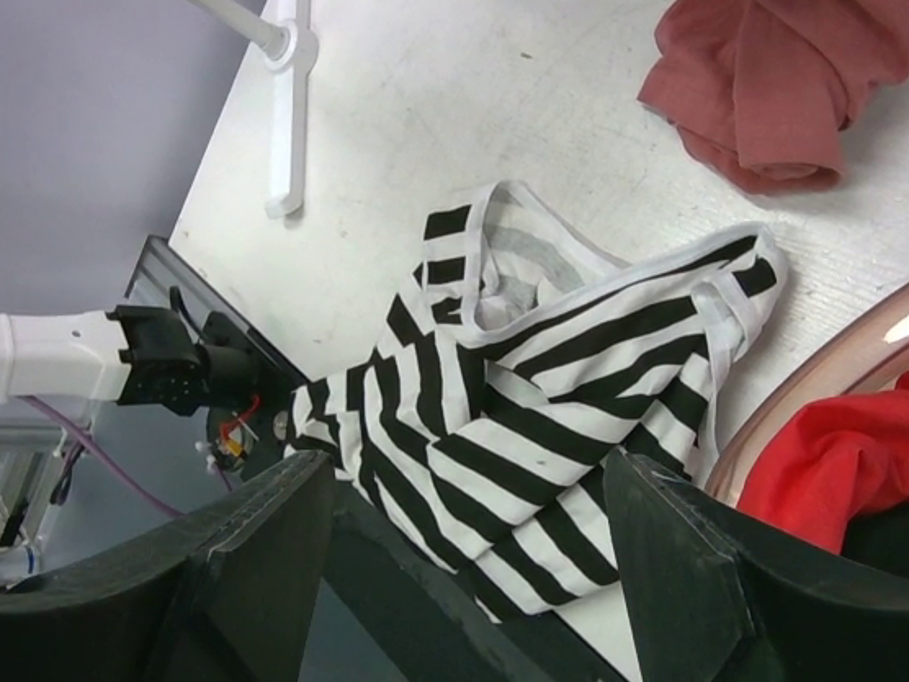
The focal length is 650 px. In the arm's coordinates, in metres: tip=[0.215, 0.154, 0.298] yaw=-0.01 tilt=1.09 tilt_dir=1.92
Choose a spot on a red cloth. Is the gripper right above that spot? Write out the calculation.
Red cloth: pixel (772, 64)
Where the gripper would land: (738, 446)
Gap right in the picture: about 0.040 m
Gap up in the picture: about 0.207 m
Picture right, in the arm's axes = (cos(yaw), sin(yaw)) = (cos(-0.01), sin(-0.01)) = (1.000, -0.010)
Picture up, in the arm's axes = (-sin(yaw), cos(yaw)) = (0.010, 1.000)
Move = gap right * picture right + gap up * picture up = 0.040 * (1.000, -0.010) + 0.207 * (0.010, 1.000) = (0.042, 0.207) m
Goal = tip + move = (0.215, 0.154) + (0.042, 0.207) = (0.257, 0.361) m
Length of the move = sqrt(0.042^2 + 0.207^2) = 0.211 m
Lined up (within 0.02 m)? 0.211 >= 0.02, so no
